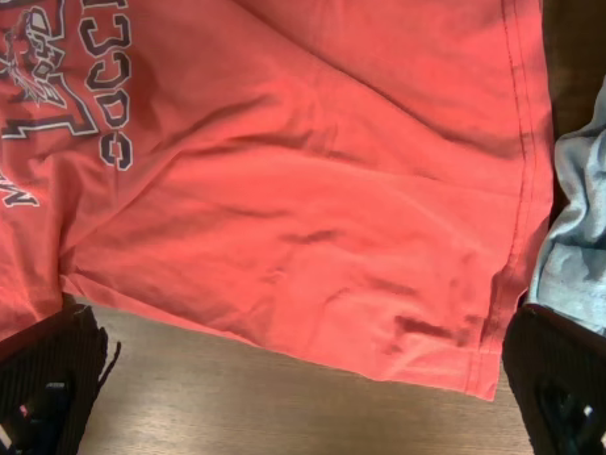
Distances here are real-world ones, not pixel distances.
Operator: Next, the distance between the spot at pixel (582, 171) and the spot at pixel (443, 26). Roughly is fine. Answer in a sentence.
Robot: The spot at pixel (582, 171) and the spot at pixel (443, 26) sit about 13 centimeters from each other.
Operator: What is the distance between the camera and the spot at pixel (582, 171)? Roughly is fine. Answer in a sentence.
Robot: The spot at pixel (582, 171) is at a depth of 24 centimeters.
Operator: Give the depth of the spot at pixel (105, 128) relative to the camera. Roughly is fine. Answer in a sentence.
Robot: The depth of the spot at pixel (105, 128) is 37 centimeters.
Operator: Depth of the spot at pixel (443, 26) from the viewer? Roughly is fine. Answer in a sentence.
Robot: The estimated depth of the spot at pixel (443, 26) from the camera is 28 centimeters.
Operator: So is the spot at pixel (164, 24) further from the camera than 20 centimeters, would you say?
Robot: yes
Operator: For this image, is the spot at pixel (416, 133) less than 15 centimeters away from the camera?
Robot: no
